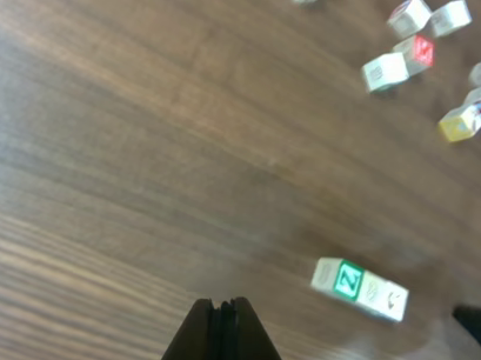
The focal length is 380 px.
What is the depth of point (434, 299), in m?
0.414
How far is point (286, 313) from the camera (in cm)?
33.8
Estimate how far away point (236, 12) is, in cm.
36.0
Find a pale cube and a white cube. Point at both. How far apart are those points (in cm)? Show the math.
Pale cube: at (383, 72), depth ≈ 39.4 cm
White cube: at (409, 17), depth ≈ 42.2 cm
Difference across the image ≈ 8.2 cm
Depth difference = 42.2 - 39.4 = 2.8 cm
Distance = √(difference across the image² + depth difference²) = √(8.2² + 2.8²) = 8.7 cm
